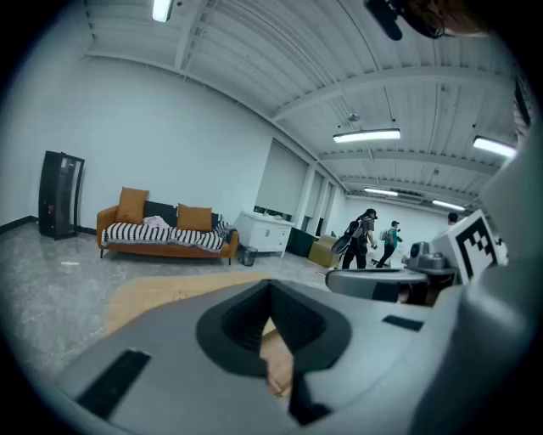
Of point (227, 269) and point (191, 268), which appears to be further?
point (227, 269)

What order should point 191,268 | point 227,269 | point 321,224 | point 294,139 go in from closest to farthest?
1. point 191,268
2. point 227,269
3. point 294,139
4. point 321,224

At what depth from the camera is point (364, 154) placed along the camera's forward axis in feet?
8.293

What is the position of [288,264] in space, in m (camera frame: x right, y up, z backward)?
(0.376, -0.938, -2.440)

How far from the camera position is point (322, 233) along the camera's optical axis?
491.6cm

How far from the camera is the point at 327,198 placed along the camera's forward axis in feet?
15.856

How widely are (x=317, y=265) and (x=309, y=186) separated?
2.240 m

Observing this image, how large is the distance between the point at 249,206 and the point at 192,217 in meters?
1.119

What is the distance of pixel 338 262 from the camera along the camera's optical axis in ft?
10.497

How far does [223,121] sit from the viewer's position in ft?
5.914

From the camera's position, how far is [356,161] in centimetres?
308.6

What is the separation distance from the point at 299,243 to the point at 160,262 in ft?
9.151

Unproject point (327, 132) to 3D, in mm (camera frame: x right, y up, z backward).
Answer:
(1275, 1885, -2421)

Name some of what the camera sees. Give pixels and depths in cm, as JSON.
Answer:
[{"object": "orange sofa", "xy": [165, 234], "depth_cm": 122.6}]

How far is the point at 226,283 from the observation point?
2.309ft

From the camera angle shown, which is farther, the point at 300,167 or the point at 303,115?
the point at 300,167

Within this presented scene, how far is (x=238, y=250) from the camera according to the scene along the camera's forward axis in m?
2.473

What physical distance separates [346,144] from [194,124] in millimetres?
3174
